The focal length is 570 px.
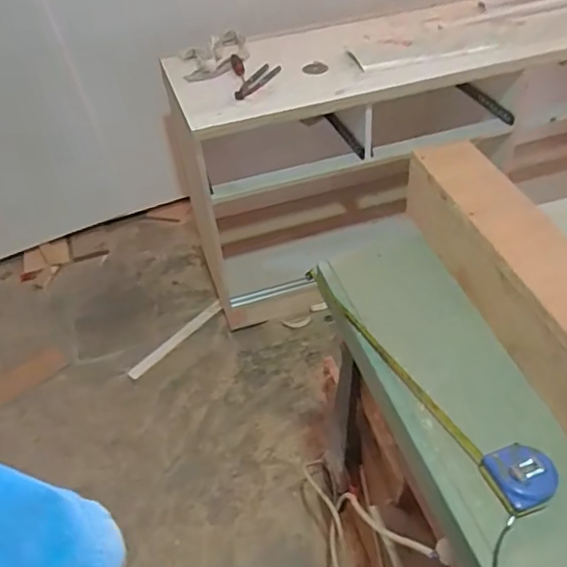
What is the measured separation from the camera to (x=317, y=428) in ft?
5.42

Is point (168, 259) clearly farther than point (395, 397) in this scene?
Yes

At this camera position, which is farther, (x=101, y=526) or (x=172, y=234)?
(x=172, y=234)

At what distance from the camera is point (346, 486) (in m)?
1.18

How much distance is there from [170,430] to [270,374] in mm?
360

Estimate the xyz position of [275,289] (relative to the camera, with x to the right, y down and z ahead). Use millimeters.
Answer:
(-30, 21, 2042)

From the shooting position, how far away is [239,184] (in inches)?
68.66

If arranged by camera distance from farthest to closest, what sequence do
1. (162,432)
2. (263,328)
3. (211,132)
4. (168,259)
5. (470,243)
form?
(168,259) → (263,328) → (162,432) → (211,132) → (470,243)

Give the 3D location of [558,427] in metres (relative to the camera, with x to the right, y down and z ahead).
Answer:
(0.328, 0.171, 0.682)

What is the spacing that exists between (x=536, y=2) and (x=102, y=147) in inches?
68.34

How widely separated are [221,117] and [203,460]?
3.251 feet

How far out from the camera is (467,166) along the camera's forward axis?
3.043 feet

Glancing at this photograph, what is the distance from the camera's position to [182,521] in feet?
4.98

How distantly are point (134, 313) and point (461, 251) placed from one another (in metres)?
1.61

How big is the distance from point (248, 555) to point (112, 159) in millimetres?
1125

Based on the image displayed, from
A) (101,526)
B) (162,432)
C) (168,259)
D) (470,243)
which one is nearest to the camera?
(101,526)

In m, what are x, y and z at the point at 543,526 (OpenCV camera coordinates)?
(0.270, 0.252, 0.593)

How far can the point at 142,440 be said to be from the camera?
1813 mm

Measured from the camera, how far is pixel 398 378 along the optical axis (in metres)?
0.74

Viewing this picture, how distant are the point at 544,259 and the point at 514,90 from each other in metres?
1.38

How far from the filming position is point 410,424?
0.71 m

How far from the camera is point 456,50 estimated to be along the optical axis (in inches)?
72.60

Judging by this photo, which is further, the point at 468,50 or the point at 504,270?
the point at 468,50
